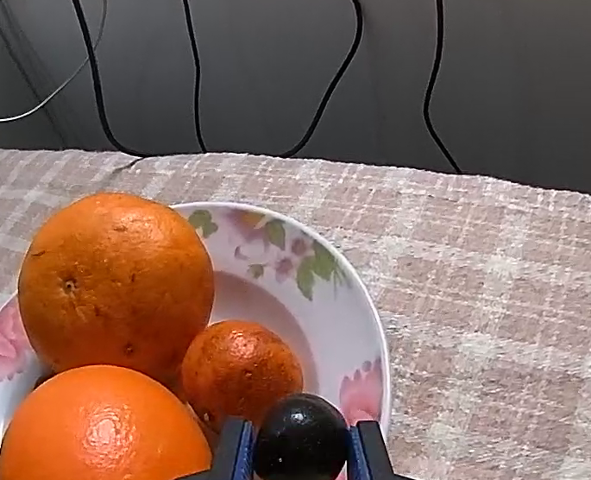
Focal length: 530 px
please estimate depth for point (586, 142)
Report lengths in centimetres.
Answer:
32.8 centimetres
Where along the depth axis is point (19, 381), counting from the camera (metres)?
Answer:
0.198 metres
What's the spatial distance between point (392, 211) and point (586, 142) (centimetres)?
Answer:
19.1 centimetres
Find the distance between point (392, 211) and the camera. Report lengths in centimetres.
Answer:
23.8 centimetres
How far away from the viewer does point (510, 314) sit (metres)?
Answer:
0.186 metres
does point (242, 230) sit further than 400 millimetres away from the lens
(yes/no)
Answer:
no
